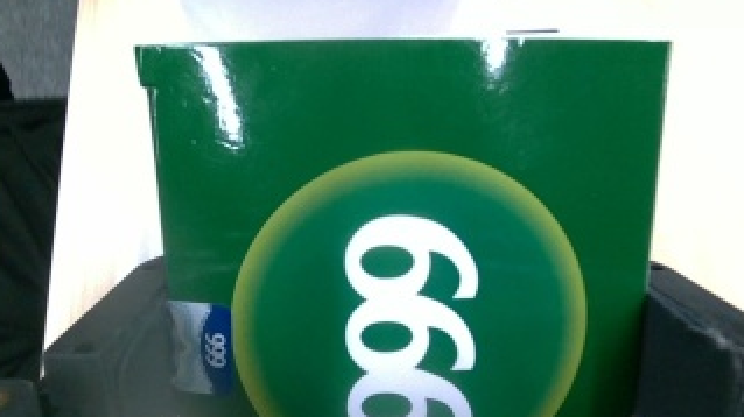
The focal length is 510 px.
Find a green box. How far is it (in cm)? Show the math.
Location: (404, 180)
Endpoints: (169, 281), (644, 281)
Apparent span = 644 − 169 = 475 px
True span ≈ 7.1 cm
Depth = focal length × true span / apparent span = 510 × 7.1 / 475 = 7.6 cm
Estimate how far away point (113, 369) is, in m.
0.065
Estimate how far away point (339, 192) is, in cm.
7.2
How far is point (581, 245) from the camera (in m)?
0.073
